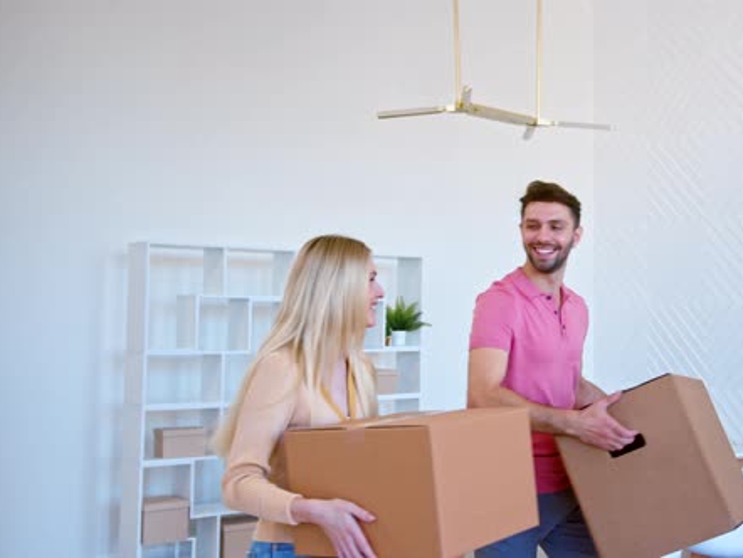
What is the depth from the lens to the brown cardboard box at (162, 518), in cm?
453.9
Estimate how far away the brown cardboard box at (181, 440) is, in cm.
464.1
